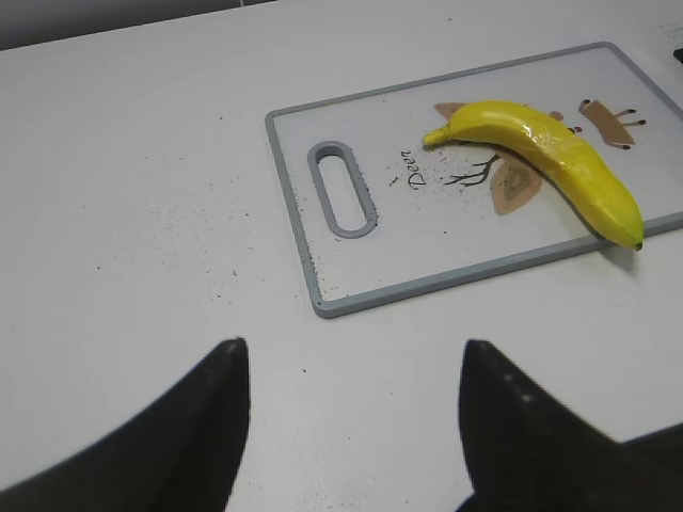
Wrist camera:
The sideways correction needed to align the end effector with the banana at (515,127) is 13.5 cm right.
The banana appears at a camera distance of 42.5 cm.
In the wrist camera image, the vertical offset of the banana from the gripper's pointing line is 0.9 cm up.
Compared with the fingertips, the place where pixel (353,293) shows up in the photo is higher.
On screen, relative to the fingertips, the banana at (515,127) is higher.
